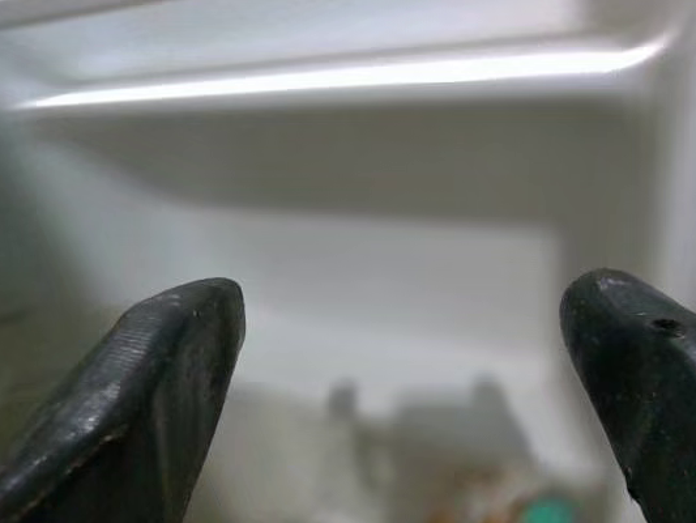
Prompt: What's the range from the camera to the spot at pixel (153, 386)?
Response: Estimated at 2.6 in.

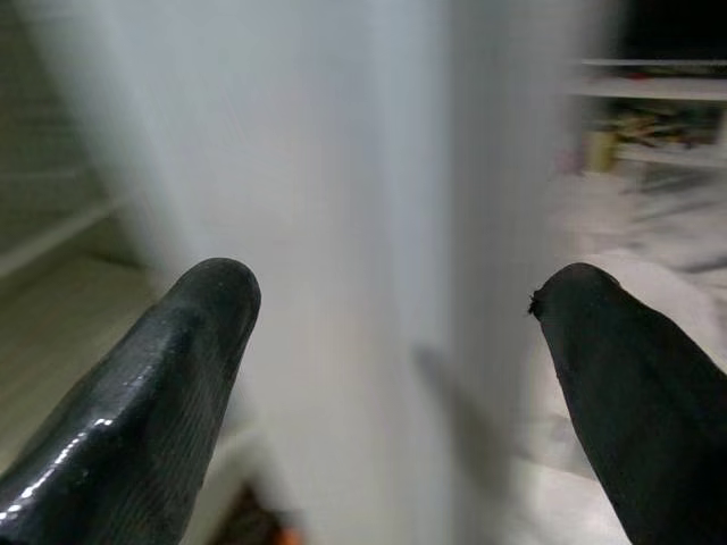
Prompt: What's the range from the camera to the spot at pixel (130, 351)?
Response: Estimated at 2.6 in.

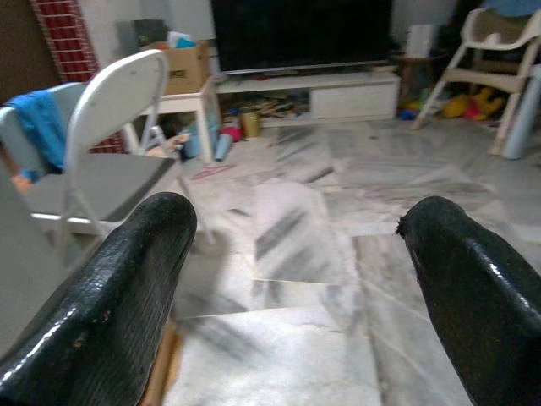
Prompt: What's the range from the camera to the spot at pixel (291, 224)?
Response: Estimated at 55.8 in.

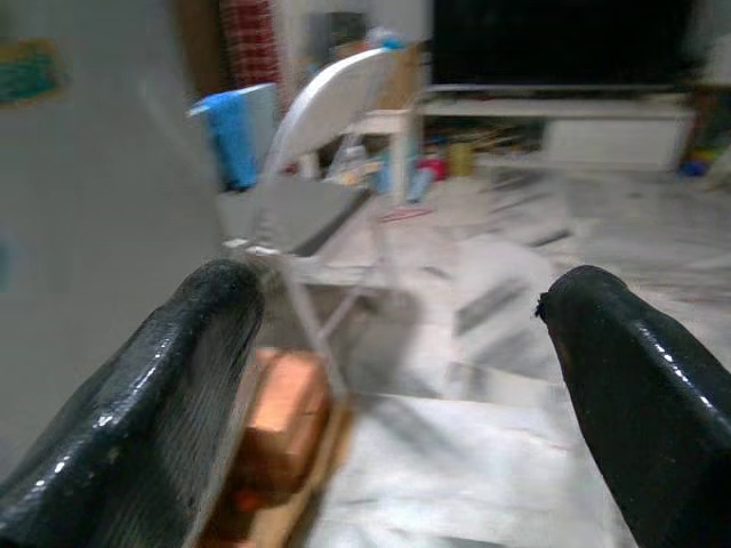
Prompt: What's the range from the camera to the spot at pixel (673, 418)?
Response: Estimated at 2.5 in.

